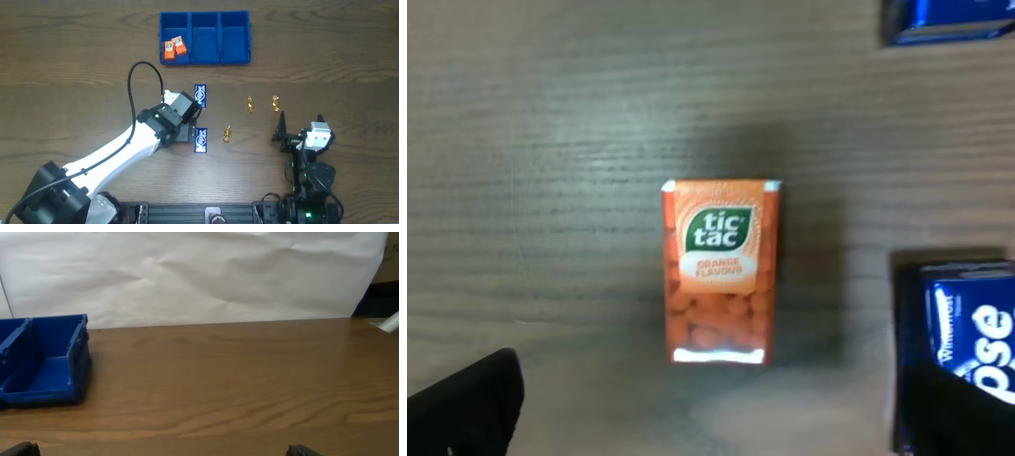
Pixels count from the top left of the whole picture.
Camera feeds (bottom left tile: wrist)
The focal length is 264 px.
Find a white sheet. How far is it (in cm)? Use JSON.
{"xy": [175, 266], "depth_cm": 54.8}
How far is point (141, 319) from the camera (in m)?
0.602
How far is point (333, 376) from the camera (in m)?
0.429
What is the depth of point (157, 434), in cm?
32.7
